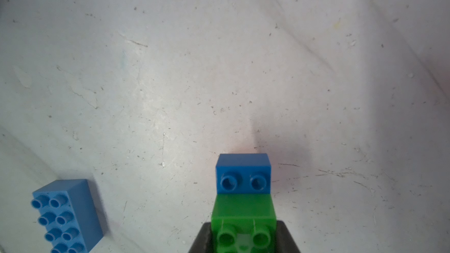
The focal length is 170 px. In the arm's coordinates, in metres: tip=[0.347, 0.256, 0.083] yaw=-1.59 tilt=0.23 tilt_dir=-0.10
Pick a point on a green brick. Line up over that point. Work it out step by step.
Green brick: pixel (244, 223)
Spot straight below the gripper: (243, 232)
Gap right in the picture ≈ 0.000 m
Gap up in the picture ≈ 0.013 m
Picture right, in the arm's axes = (cos(yaw), sin(yaw)) = (cos(-1.59), sin(-1.59)) = (-0.019, -1.000)
Picture up, in the arm's axes = (-sin(yaw), cos(yaw)) = (1.000, -0.019)
Move = gap right * picture right + gap up * picture up = 0.000 * (-0.019, -1.000) + 0.013 * (1.000, -0.019) = (0.013, 0.000) m
Goal = tip + move = (0.347, 0.256) + (0.013, 0.000) = (0.360, 0.256) m
Distance to move = sqrt(0.013^2 + 0.000^2) = 0.013 m
Lined up to begin with (within 0.02 m)? 0.013 < 0.02, so yes
